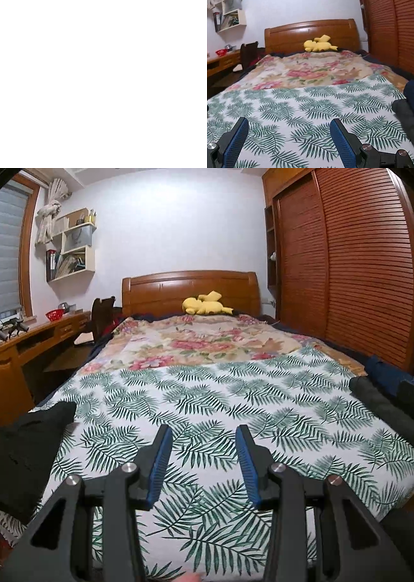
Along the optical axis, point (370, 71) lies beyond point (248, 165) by 59 cm.
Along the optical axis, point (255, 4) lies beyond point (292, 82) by 93 cm.
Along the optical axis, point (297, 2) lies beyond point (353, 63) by 68 cm.
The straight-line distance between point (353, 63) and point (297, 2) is 145 cm.
